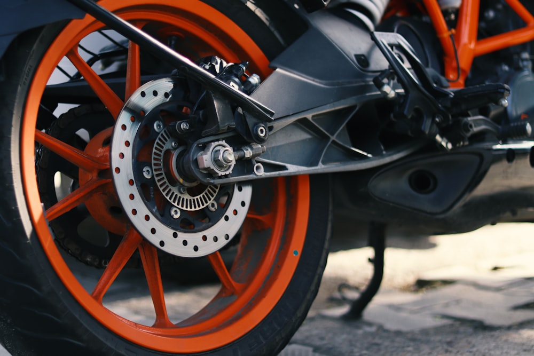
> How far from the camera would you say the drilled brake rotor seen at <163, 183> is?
39.8 inches
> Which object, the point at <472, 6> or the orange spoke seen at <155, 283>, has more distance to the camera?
The point at <472, 6>
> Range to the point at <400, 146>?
48.0 inches
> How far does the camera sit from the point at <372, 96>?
45.8 inches
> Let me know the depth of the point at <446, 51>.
54.2 inches
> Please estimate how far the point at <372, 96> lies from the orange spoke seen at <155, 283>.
15.6 inches
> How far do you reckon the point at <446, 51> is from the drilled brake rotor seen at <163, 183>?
23.7 inches
